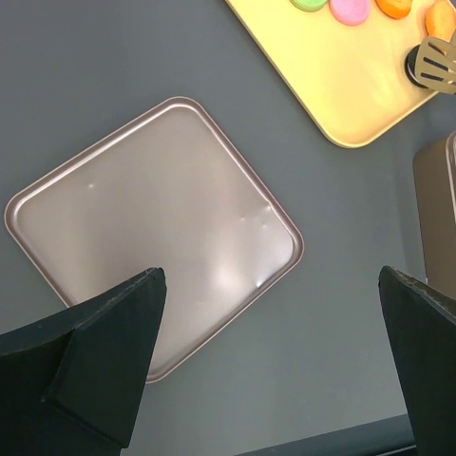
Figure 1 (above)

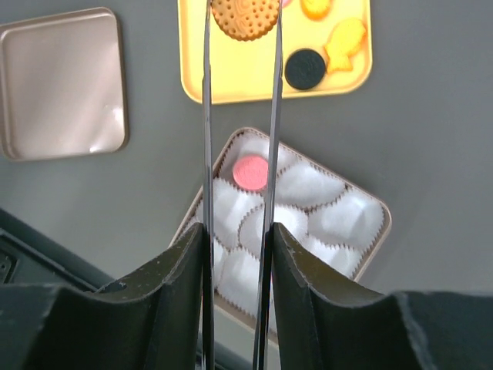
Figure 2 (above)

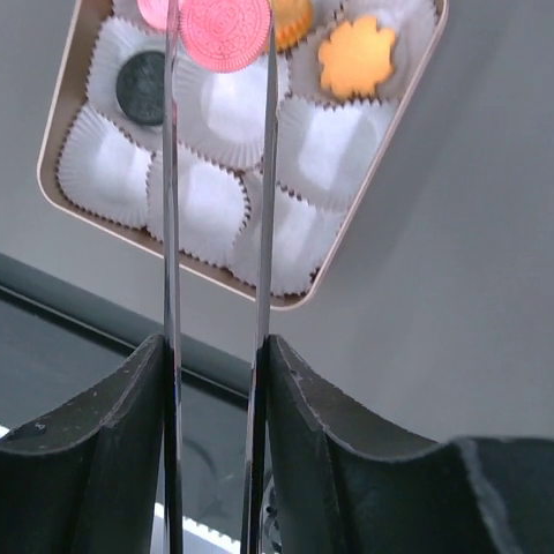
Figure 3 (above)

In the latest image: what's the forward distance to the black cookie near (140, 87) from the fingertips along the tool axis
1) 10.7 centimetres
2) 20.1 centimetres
2
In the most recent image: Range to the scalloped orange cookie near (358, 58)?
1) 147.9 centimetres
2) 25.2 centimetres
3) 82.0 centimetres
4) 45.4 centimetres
2
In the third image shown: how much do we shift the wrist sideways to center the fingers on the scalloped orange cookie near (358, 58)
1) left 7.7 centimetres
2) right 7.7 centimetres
2
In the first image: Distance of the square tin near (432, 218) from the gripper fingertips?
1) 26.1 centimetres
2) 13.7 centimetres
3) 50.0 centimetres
1
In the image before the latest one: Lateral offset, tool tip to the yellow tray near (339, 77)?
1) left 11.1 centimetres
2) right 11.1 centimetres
2
